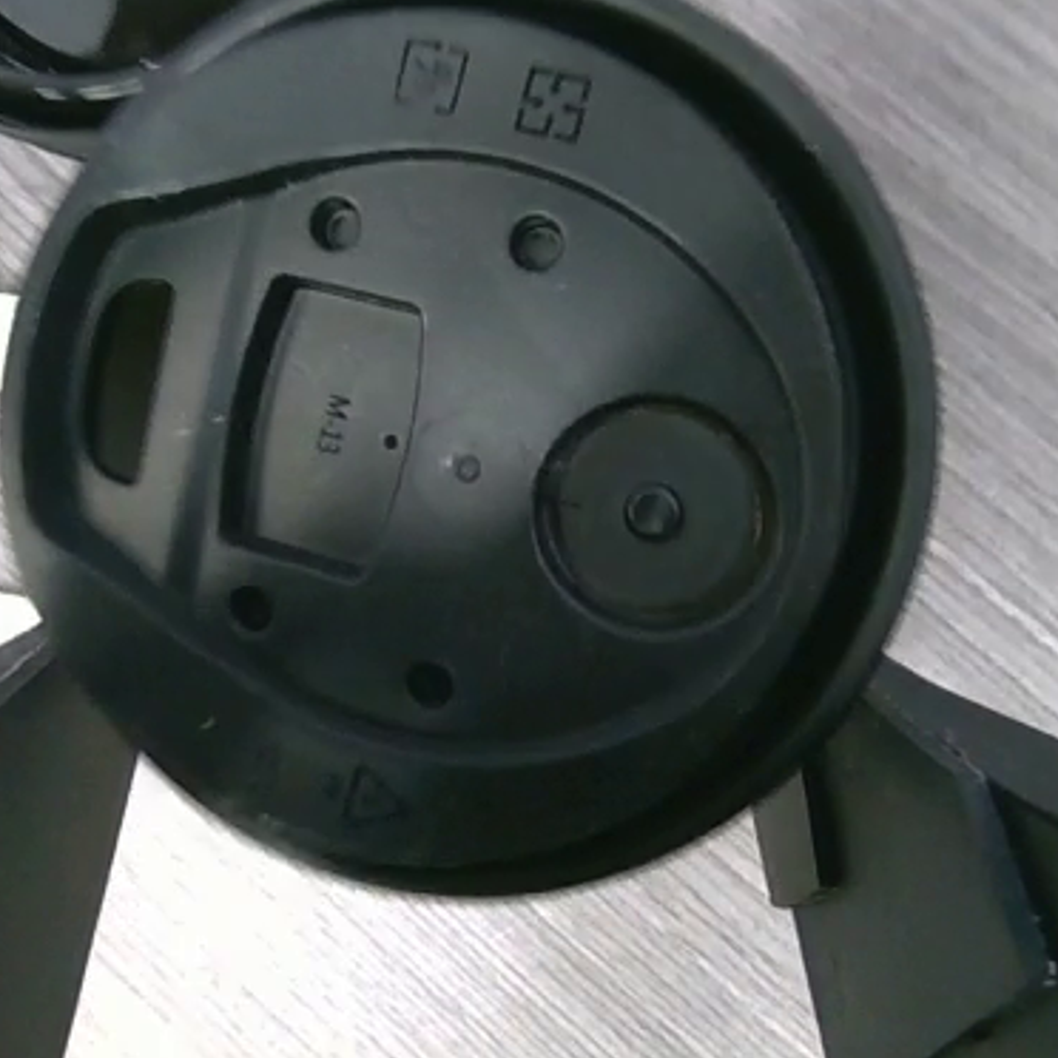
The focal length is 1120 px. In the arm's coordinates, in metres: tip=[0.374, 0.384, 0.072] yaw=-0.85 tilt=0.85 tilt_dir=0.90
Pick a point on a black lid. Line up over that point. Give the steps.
Black lid: at (459, 410)
Where the gripper would land: (441, 628)
Gap right in the image ≈ 0.015 m
Gap up in the image ≈ 0.027 m
Image right, in the arm's axes = (cos(yaw), sin(yaw)) = (cos(-0.85), sin(-0.85)) = (0.660, -0.751)
Image up, in the arm's axes = (-sin(yaw), cos(yaw)) = (0.751, 0.660)
Move = gap right × image right + gap up × image up = 0.015 × (0.660, -0.751) + 0.027 × (0.751, 0.660) = (0.030, 0.007) m
Target = tip + move = (0.374, 0.384) + (0.030, 0.007) = (0.404, 0.391) m
Distance to move = √(0.030² + 0.007²) = 0.031 m
Lined up to begin with (within 0.02 m)? 0.031 ≥ 0.02, so no
